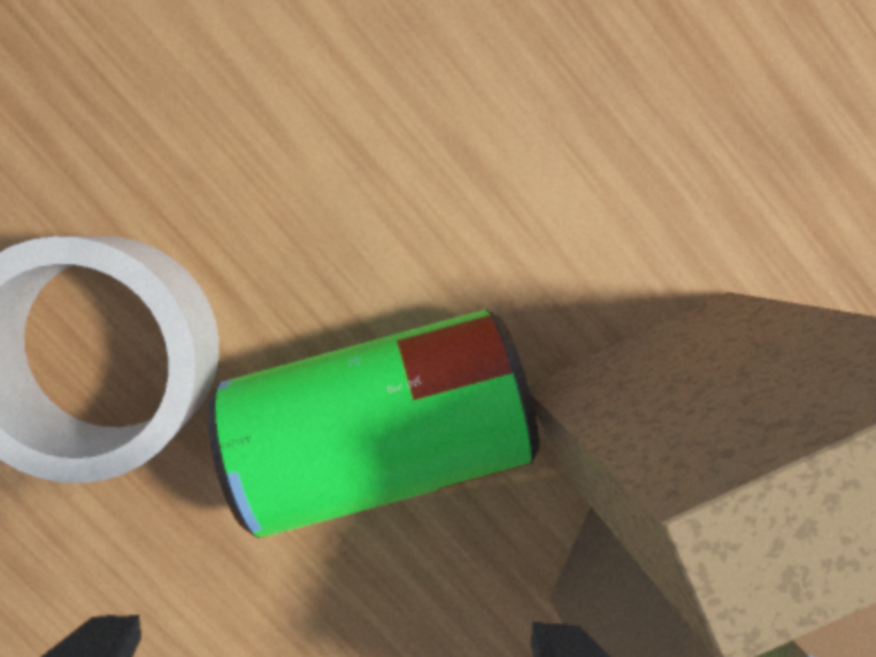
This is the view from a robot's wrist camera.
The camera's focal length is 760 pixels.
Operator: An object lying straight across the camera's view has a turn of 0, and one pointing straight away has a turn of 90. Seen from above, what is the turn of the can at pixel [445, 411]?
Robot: 15°
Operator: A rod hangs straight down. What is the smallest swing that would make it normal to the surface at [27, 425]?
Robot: 90°
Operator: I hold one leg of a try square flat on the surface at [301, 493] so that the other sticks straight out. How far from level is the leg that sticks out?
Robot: 70°
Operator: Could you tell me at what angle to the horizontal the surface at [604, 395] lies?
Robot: 90°
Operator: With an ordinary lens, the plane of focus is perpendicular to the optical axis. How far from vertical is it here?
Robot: 81°
